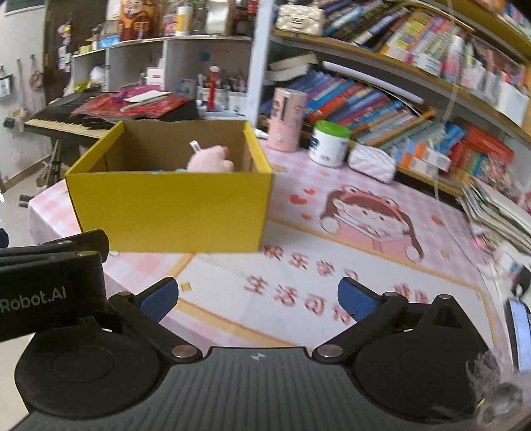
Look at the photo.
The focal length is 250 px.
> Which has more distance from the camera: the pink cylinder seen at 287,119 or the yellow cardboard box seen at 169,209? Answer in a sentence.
Seen from the camera, of the yellow cardboard box seen at 169,209 and the pink cylinder seen at 287,119 the further one is the pink cylinder.
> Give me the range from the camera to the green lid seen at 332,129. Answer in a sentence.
From the viewpoint of this photo, the green lid seen at 332,129 is 558 mm away.
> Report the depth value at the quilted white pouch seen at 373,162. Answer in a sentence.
From the viewpoint of this photo, the quilted white pouch seen at 373,162 is 565 mm away.
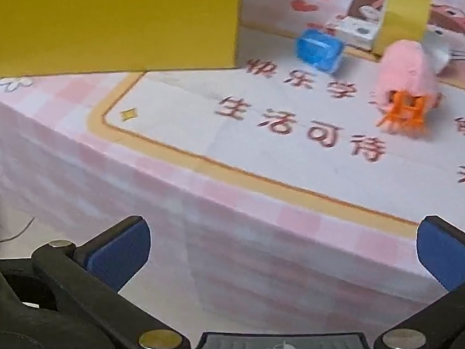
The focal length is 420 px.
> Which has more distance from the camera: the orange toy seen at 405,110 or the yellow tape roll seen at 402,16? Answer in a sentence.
Seen from the camera, of the yellow tape roll seen at 402,16 and the orange toy seen at 405,110 the further one is the yellow tape roll.
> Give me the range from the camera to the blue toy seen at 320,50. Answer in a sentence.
From the viewpoint of this photo, the blue toy seen at 320,50 is 382 mm away.
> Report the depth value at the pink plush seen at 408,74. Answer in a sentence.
From the viewpoint of this photo, the pink plush seen at 408,74 is 308 mm away.
